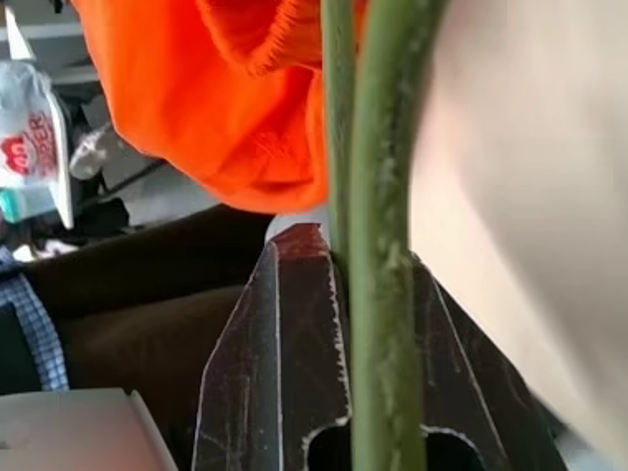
The real-world distance between the surface at (518, 280) and the surface at (580, 80) is approximately 44 mm.
Of the pair the surface at (280, 245) and the surface at (518, 280), the one farther out is the surface at (518, 280).
The surface at (367, 397) lies at a distance from the surface at (40, 437) of about 256 mm.
Judging by eye, the surface at (516, 129) is 137 mm from the camera.
The nearer to the camera, of the surface at (367, 397) and the surface at (40, 437), is the surface at (367, 397).
